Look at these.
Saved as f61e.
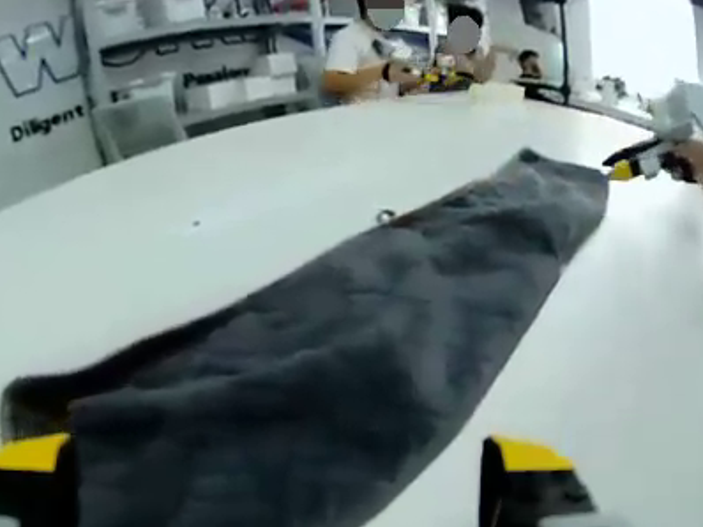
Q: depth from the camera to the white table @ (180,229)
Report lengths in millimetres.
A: 390 millimeters.
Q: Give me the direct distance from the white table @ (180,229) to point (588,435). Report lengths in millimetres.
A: 424 millimeters.
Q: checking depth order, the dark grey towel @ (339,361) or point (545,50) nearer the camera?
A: The dark grey towel @ (339,361).
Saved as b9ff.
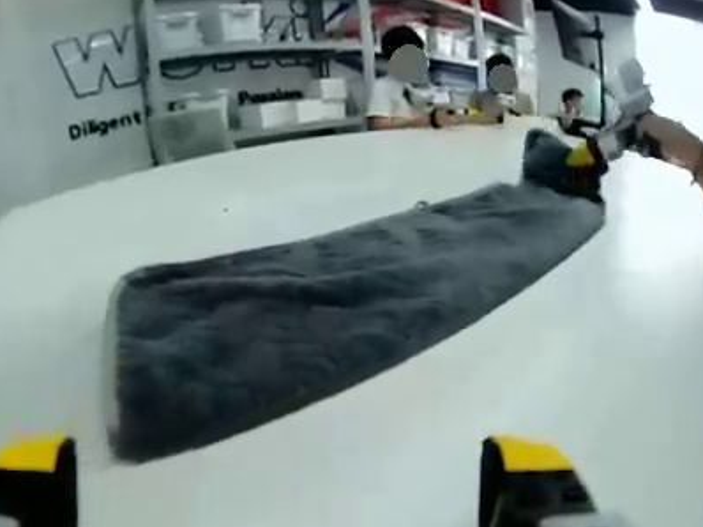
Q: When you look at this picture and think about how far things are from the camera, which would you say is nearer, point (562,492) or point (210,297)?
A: Point (562,492).
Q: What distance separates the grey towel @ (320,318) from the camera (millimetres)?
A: 233 millimeters.
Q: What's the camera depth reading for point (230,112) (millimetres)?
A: 2510 millimeters.
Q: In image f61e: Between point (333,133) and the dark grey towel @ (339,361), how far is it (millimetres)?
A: 679 millimeters.
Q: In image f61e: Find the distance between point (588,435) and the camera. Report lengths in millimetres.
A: 158 millimeters.
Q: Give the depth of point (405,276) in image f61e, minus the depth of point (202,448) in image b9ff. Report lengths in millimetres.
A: 113 millimeters.
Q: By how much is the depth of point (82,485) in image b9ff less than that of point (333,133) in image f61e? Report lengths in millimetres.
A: 659 millimeters.
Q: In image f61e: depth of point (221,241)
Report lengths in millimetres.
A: 355 millimeters.
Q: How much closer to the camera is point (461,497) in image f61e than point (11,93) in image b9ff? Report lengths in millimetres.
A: 1256 millimeters.
